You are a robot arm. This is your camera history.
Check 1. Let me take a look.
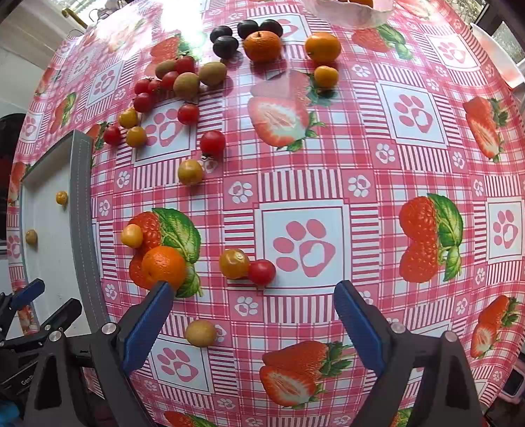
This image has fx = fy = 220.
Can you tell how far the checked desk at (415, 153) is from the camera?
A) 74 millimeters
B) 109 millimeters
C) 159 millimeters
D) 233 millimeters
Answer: C
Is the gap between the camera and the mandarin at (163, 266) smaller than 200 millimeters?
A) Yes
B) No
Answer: A
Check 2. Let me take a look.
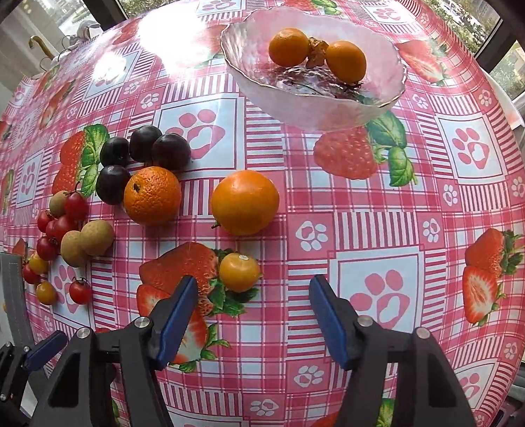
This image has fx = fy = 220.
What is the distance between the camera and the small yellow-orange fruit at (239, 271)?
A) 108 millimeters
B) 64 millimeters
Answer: A
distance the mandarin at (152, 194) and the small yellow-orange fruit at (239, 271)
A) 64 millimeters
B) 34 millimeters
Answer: A
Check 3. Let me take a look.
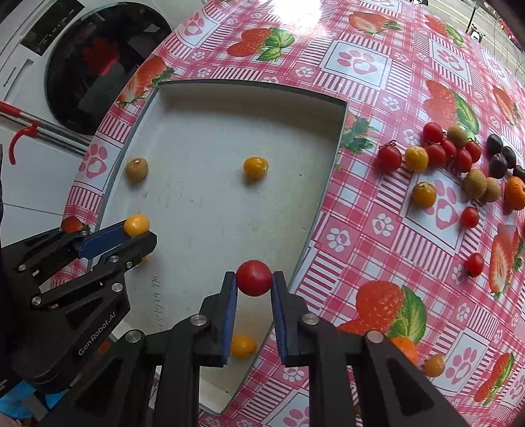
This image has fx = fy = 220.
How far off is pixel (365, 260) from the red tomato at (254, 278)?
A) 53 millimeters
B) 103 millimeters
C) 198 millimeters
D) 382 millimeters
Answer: B
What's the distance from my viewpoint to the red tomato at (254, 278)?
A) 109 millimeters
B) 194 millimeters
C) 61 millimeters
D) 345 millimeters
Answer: A
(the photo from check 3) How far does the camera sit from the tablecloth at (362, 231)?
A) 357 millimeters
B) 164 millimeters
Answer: B
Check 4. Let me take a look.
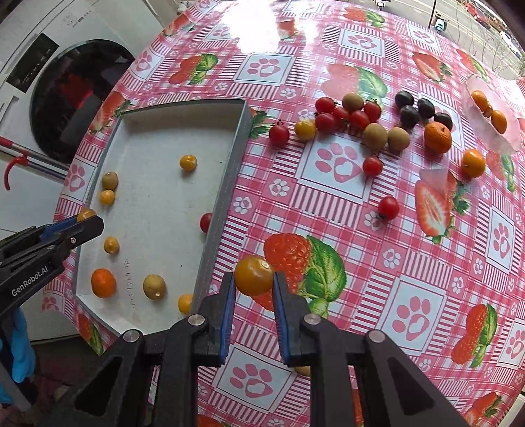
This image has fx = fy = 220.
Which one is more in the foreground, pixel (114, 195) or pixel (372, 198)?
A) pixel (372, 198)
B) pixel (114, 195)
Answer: A
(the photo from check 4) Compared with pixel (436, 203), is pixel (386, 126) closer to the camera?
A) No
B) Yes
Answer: A
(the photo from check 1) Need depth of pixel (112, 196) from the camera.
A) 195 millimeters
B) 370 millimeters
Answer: A
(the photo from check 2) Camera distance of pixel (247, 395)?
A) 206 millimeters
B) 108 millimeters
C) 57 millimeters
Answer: B
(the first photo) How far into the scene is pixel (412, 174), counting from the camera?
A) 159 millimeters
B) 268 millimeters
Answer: A
